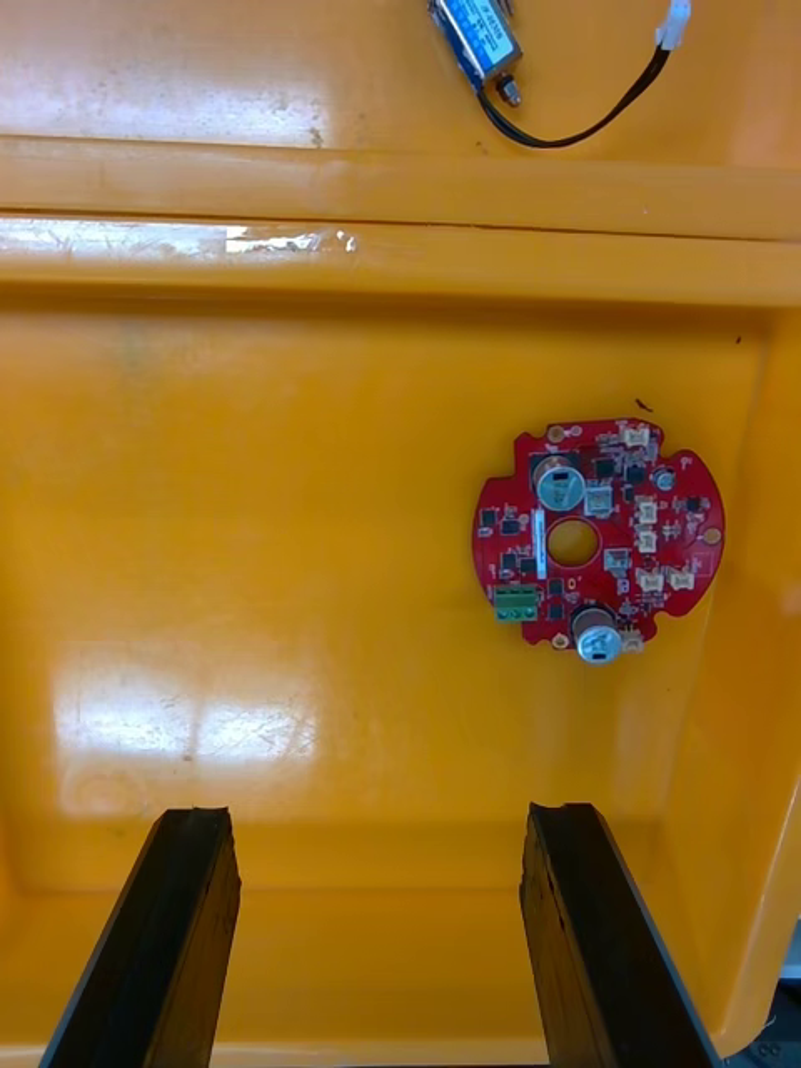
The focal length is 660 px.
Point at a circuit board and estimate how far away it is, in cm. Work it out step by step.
Location: (654, 531)
Endpoints: (473, 549), (722, 529)
Size in pixels = sqrt((722 - 473)^2 + (549 - 529)^2) = 250 px
True size ≈ 9.1 cm
Depth = focal length * true size / size in pixels = 660 * 9.1 / 250 = 24.0 cm
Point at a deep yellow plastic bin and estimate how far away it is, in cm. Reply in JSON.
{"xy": [259, 351], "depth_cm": 22.6}
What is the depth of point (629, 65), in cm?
20.1
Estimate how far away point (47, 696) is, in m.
0.27
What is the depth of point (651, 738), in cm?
28.6
